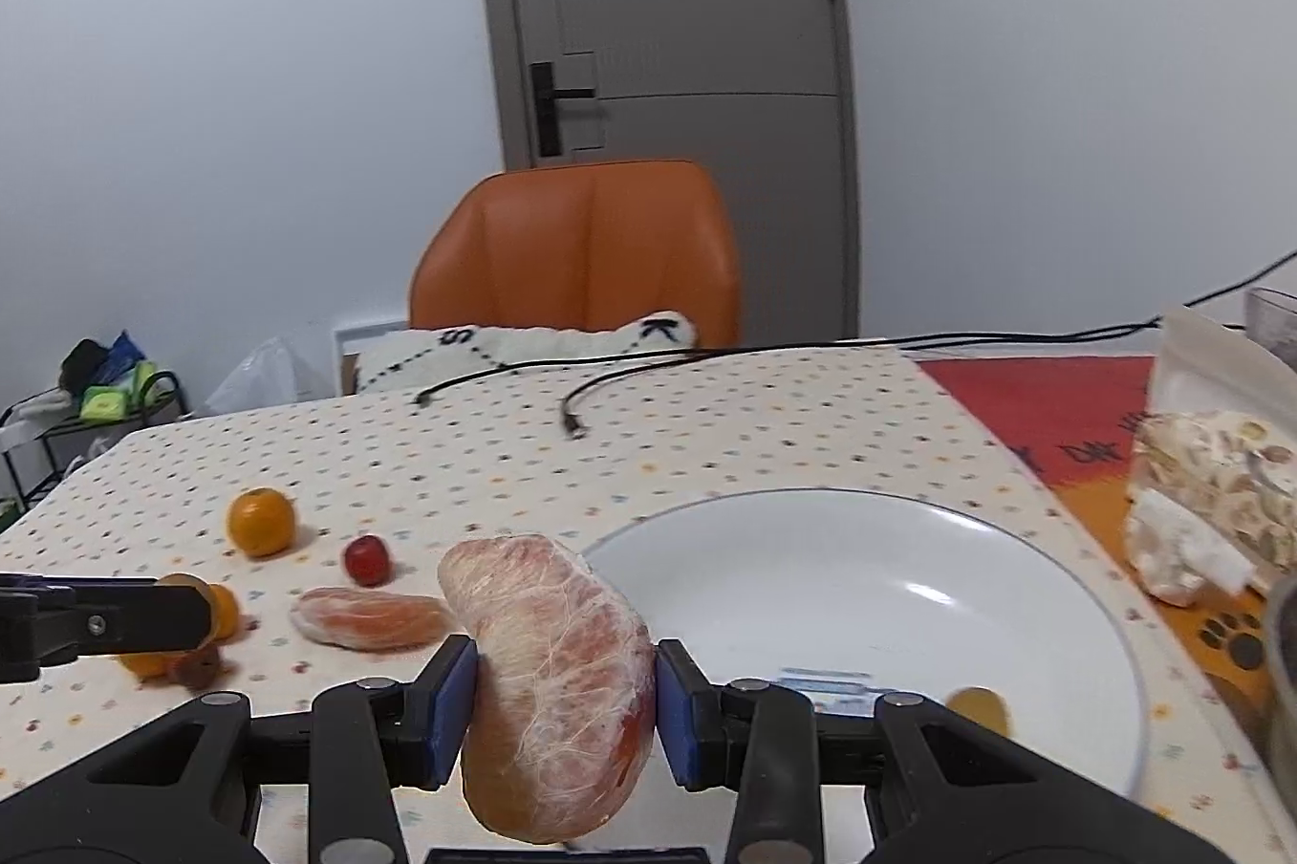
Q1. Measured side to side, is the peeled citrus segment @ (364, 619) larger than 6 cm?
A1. Nope

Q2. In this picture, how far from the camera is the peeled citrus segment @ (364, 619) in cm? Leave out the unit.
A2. 28.3

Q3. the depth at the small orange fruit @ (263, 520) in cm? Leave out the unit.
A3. 35.8

